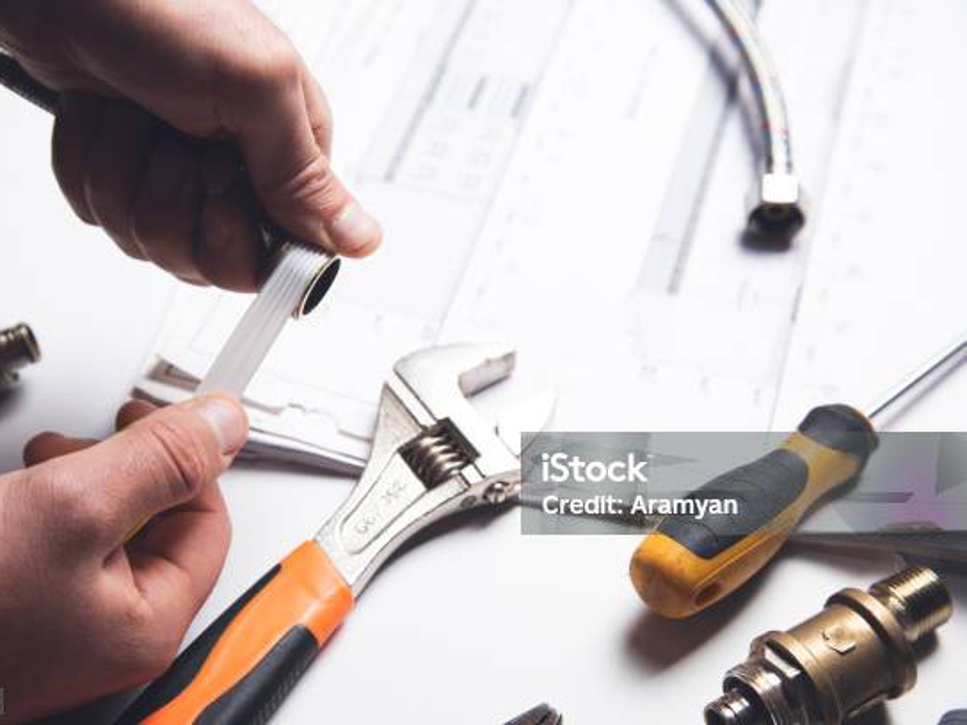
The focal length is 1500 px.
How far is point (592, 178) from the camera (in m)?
0.614
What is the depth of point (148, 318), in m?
0.586
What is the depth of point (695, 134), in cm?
62.9
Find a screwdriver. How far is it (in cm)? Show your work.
Location: (767, 501)
Opposite edges: (642, 597), (966, 338)
Apparent size = √((966 − 642)² + (597 − 338)²) = 415 px
Actual size ≈ 13.4 cm
Depth = focal length × actual size / apparent size = 1500 × 13.4 / 415 = 48.4 cm
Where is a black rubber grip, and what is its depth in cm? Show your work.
Location: (751, 501)
Opposite edges: (678, 542), (804, 462)
Apparent size = √((804 − 678)² + (542 − 462)²) = 149 px
Actual size ≈ 4.8 cm
Depth = focal length × actual size / apparent size = 1500 × 4.8 / 149 = 48.3 cm
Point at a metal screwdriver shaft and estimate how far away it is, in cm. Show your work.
Location: (918, 382)
Opposite edges: (870, 420), (966, 342)
Apparent size = √((966 − 870)² + (420 − 342)²) = 124 px
Actual size ≈ 4.5 cm
Depth = focal length × actual size / apparent size = 1500 × 4.5 / 124 = 54.4 cm
